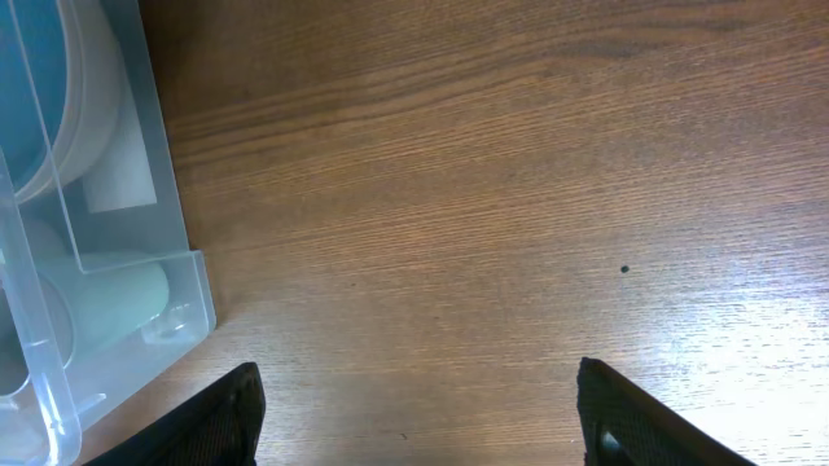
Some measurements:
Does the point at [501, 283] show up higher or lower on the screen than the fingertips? higher
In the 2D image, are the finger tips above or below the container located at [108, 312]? below
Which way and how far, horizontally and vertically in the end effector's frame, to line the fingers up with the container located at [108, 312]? left 192mm, then down 85mm
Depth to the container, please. approx. 263mm
